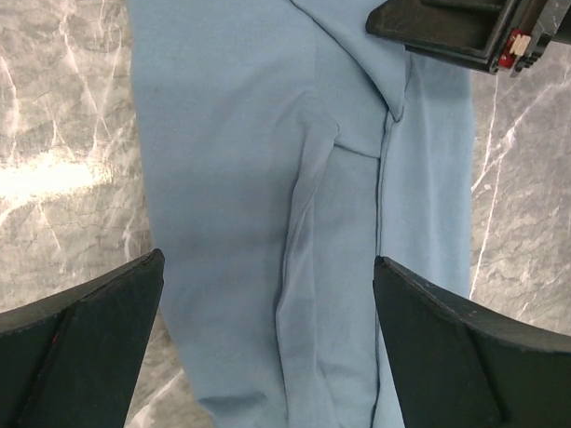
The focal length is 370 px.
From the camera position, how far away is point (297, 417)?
0.876 ft

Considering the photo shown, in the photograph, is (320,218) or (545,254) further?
(545,254)

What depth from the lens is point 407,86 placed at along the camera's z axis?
0.290 metres

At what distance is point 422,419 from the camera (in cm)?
9.6

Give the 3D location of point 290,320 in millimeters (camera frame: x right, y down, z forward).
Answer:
(3, 76, 260)

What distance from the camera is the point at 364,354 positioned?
289mm

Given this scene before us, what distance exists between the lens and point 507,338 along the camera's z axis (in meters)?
0.068

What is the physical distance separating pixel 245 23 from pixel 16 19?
126mm

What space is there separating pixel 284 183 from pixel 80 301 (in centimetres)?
17.6

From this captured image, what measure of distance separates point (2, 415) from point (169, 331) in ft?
0.544

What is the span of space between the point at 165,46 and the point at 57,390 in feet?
0.649

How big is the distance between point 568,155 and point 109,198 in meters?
0.437

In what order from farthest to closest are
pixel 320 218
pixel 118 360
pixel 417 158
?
1. pixel 417 158
2. pixel 320 218
3. pixel 118 360

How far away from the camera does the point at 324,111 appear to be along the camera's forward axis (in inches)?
10.34

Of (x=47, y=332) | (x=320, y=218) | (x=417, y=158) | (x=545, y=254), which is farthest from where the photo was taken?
(x=545, y=254)

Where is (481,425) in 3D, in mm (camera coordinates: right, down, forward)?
(39, 42, 71)

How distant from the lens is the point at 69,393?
84mm

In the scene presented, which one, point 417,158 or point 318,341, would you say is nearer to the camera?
point 318,341

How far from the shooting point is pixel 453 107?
1.022ft

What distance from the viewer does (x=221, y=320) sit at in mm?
240

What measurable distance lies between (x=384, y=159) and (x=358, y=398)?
7.55 inches

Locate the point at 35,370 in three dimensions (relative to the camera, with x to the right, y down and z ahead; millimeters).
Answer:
(-51, 32, 72)

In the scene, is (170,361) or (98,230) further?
(170,361)
